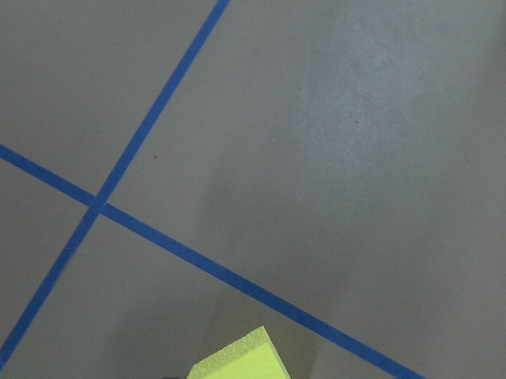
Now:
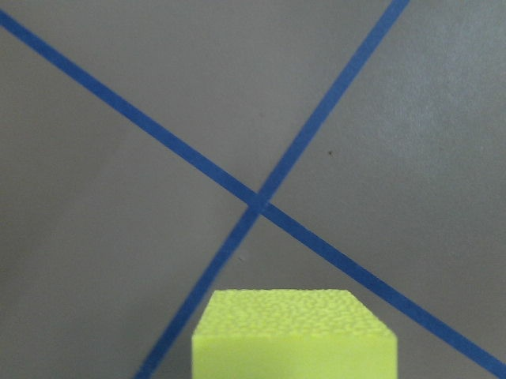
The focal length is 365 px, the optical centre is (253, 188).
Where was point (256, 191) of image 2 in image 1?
[95, 194]
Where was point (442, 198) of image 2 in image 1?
[246, 184]
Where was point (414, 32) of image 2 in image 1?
[215, 59]
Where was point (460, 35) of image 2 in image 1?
[250, 58]
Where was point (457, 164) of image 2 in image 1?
[255, 156]
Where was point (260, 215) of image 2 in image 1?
[99, 214]
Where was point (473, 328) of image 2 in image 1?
[280, 285]
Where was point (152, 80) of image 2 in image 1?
[4, 112]
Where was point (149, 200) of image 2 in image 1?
[1, 213]
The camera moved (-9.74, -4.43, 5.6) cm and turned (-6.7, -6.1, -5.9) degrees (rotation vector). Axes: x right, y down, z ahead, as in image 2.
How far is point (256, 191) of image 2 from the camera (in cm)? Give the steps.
Same point in image 1: (95, 194)
Lens distortion: small
Corrected for the turn = (95, 194) rotated by (6.7, 6.1, 5.9) degrees = (141, 138)
Parallax in x = 141 - 256 = -115 px
Pixels from centre = 141 - 253 = -112 px
Depth = (focal length * move right - pixels from centre * move ahead) / parallax = (365 * (-9.74) - (-112) * 5.6) / (-115) = (-3555.1 - (-627.2)) / (-115) = -2927.9 / (-115) = 25.5 cm
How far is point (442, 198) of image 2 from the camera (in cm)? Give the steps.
Same point in image 1: (246, 184)
Lens distortion: small
Corrected for the turn = (246, 184) rotated by (6.7, 6.1, 5.9) degrees = (288, 142)
Parallax in x = 288 - 442 = -154 px
Pixels from centre = 288 - 253 = 35 px
Depth = (focal length * move right - pixels from centre * move ahead) / parallax = (365 * (-9.74) - 35 * 5.6) / (-154) = (-3555.1 - 196) / (-154) = -3751.1 / (-154) = 24.4 cm
